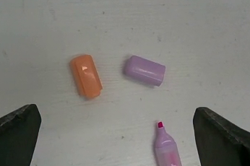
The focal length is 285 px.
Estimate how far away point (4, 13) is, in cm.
29.2
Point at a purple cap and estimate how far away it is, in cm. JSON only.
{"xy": [144, 70], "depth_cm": 30.0}
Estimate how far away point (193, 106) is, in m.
0.33
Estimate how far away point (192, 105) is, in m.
0.33
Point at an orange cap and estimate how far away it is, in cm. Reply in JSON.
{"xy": [86, 75], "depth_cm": 28.7}
